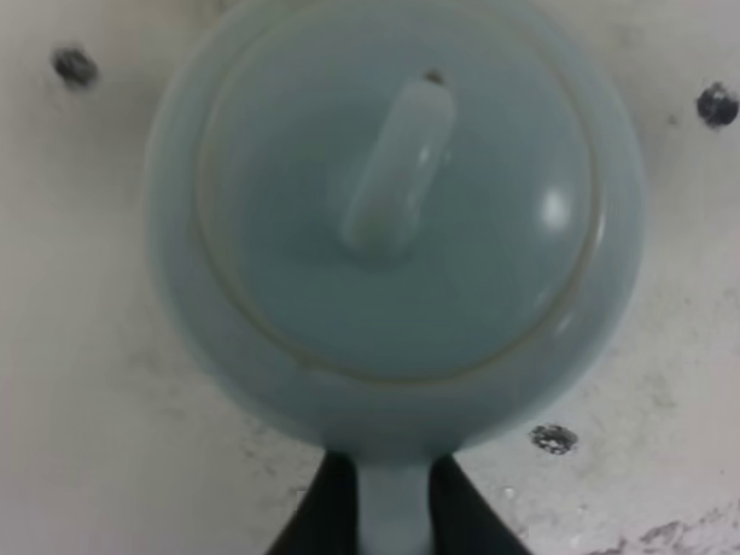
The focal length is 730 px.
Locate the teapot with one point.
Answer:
(398, 231)

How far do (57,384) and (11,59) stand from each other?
8.5 centimetres

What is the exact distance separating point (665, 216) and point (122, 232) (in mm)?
138

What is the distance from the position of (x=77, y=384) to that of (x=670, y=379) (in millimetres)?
156

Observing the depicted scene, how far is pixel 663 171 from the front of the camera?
180 mm

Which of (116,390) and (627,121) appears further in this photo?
(116,390)

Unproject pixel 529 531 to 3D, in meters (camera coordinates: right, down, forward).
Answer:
(0.043, 0.068, 0.195)

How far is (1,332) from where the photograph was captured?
0.20m

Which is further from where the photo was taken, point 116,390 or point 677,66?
point 116,390

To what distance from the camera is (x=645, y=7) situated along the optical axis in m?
0.17

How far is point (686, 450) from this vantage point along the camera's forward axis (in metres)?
0.19

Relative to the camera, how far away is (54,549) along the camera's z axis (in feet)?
0.68

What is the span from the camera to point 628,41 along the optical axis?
0.579 feet

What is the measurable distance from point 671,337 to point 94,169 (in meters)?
0.15

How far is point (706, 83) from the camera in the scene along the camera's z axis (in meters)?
0.18

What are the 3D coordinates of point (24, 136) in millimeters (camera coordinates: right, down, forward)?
(-89, -36, 192)

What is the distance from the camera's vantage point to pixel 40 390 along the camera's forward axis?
0.20 meters
